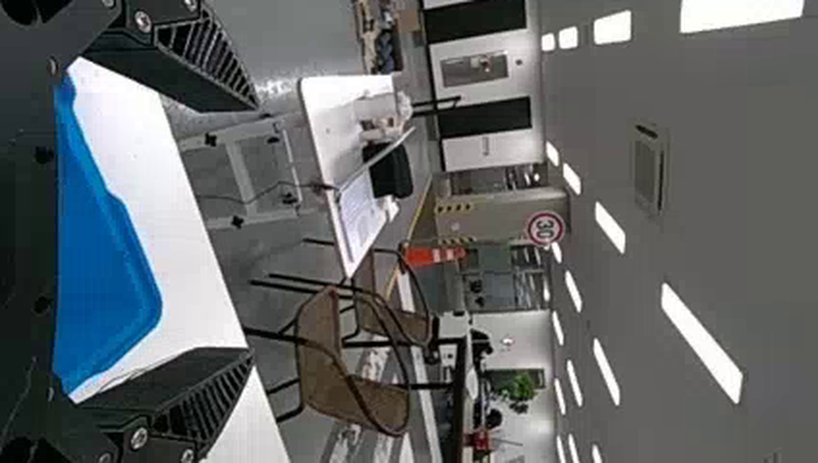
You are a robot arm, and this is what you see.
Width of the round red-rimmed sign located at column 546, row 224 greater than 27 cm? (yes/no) Yes.
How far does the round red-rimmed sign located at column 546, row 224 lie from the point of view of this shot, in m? 5.022 m.
